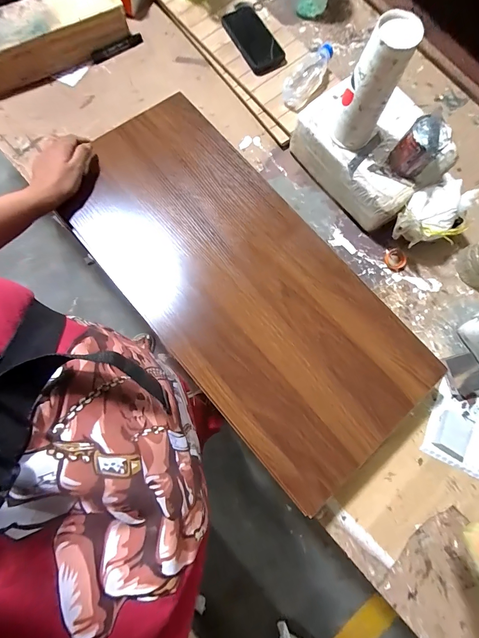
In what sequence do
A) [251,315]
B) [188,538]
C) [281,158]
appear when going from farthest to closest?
[281,158], [251,315], [188,538]

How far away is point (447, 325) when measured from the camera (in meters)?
0.622

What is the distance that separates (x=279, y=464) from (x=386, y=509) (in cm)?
25.0

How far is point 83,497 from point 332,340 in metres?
0.411

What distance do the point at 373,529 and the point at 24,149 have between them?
3.337ft

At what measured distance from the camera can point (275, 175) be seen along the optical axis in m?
0.684

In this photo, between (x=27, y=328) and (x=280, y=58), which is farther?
(x=280, y=58)

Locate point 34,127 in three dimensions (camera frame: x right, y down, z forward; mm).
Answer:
(-456, -425, 674)

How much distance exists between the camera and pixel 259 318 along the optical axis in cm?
49.1

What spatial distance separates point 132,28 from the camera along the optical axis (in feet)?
2.542

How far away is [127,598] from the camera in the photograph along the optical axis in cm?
18.3

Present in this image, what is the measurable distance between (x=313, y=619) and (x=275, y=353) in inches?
56.64

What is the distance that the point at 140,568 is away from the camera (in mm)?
192

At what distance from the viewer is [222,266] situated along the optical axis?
51.1 centimetres

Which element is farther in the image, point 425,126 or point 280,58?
point 280,58

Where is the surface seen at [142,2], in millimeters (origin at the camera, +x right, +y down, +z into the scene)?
(-241, -782, 759)

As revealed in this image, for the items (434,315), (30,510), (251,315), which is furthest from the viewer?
(434,315)

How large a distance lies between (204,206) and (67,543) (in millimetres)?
494

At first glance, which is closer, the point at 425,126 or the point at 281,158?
the point at 425,126

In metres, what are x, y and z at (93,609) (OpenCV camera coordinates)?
(-0.082, 0.162, 0.166)

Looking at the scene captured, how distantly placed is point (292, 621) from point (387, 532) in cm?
114.5

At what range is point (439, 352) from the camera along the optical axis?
61.7 cm

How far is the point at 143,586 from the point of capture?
0.619ft
